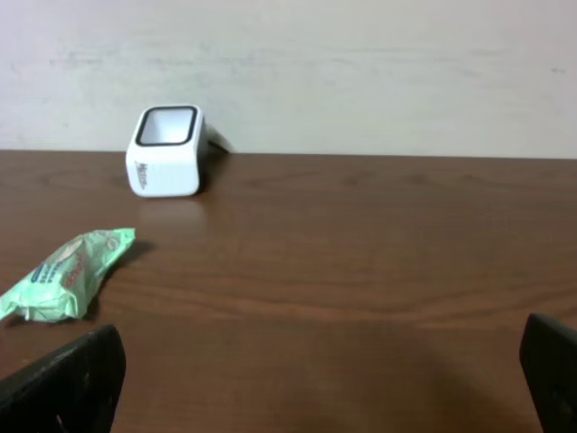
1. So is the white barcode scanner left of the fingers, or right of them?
Left, no doubt.
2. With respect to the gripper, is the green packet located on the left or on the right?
I'd say left.
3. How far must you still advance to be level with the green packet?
About 17.6 cm.
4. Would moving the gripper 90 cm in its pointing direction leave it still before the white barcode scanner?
Nope
